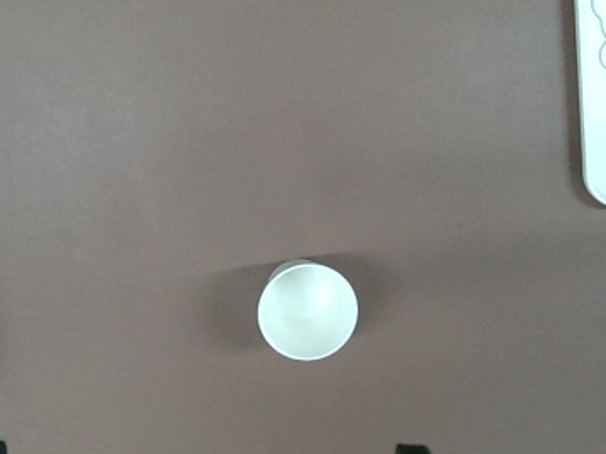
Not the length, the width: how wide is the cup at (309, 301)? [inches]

I'd say 3 inches.

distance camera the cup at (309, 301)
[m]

Maybe 0.54 metres.

